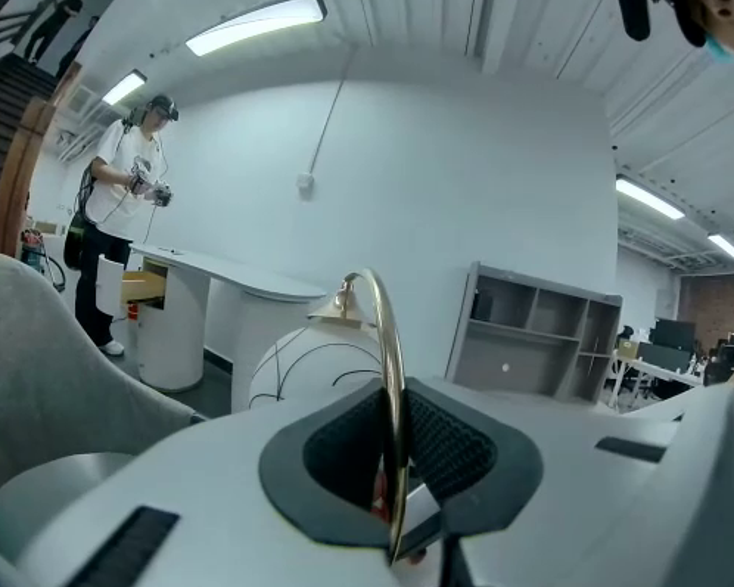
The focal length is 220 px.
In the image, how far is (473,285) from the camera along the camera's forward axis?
0.918m

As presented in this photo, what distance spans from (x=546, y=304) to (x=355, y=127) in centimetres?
150.6

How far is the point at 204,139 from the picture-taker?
1.425m

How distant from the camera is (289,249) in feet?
4.156

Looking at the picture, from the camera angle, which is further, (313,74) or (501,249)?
(313,74)

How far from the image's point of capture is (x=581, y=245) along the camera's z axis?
0.904m

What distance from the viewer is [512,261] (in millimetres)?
1003

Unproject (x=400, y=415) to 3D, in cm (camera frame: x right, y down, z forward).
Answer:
(1.5, 5.8, 10.0)

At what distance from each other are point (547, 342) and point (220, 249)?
2066mm

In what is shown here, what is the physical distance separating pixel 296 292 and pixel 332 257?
0.437m

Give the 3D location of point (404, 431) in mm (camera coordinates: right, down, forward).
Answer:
(17, 67, 99)

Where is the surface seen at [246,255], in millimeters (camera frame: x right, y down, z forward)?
(-764, -225, 1331)

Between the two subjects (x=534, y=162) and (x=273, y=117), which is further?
(x=273, y=117)

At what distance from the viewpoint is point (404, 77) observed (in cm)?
107.7

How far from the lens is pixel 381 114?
1125mm

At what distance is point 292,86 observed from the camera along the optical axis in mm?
1253

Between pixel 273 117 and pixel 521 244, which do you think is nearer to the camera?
pixel 521 244

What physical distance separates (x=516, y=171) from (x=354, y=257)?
3.413 feet

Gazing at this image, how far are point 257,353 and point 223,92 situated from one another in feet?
7.561

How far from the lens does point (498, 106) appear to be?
957mm

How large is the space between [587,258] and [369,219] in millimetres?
1275

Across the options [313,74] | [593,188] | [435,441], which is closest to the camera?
[435,441]

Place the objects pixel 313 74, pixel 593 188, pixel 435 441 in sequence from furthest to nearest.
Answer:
1. pixel 313 74
2. pixel 593 188
3. pixel 435 441
